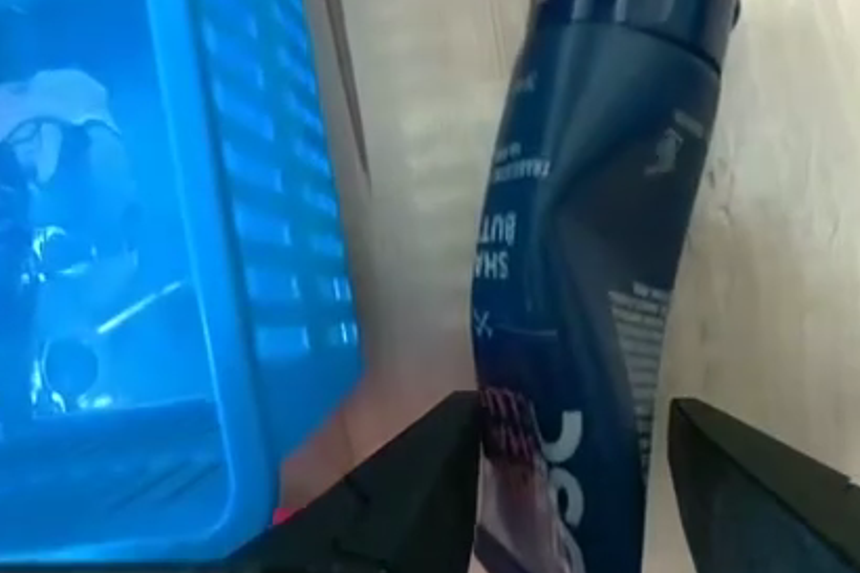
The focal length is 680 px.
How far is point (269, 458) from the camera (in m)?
0.07
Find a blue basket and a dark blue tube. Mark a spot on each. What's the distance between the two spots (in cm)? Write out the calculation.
Blue basket: at (99, 322), depth ≈ 13.2 cm
Dark blue tube: at (617, 78), depth ≈ 8.4 cm
Difference across the image ≈ 9.9 cm
Depth difference = 13.2 - 8.4 = 4.8 cm
Total distance = √(difference across the image² + depth difference²) = √(9.9² + 4.8²) = 11.0 cm
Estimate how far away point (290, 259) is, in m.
0.08
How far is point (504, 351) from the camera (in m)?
0.09
